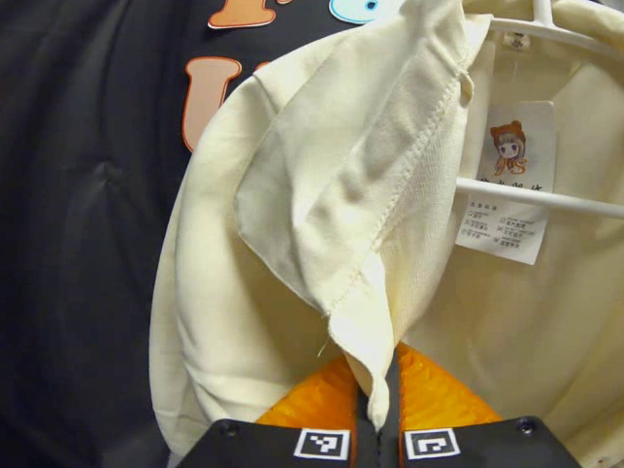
Determine whether the cream shirt located at x=592, y=297 is positioned at a distance of less than 20 cm from the camera.
yes
Estimate depth: point x=153, y=154. [cm] Digits only.
85.8
What's the range from the camera to point x=574, y=67 (cm)? Digits only.
9.0
What is the distance between the cream shirt located at x=592, y=297 and point x=380, y=209, measured point to point (cm)? Digits only.
12.4
Please report the distance between the lens and point x=557, y=68. [cm] Digits only.
9.6
Camera distance of point x=371, y=69 (cm)? Digits only.
11.4
Checking: how far is point x=380, y=209 from my camera right now (cm)? Digits only.
10.9
Length of the straight line joining point x=153, y=154 and point x=371, y=69 (cm)? Digits only.
93.2
